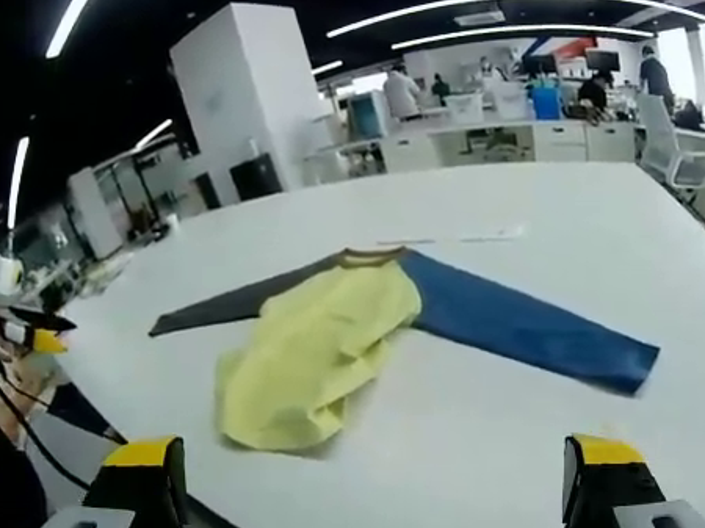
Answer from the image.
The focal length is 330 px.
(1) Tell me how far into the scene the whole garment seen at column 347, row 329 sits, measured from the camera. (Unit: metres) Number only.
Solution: 0.449
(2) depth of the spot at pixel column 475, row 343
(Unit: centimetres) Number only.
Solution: 36.4
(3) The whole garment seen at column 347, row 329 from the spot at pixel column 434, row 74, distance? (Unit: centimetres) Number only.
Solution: 656.7
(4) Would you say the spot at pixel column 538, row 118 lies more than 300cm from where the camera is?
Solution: no
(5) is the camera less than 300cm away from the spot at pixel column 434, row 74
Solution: no
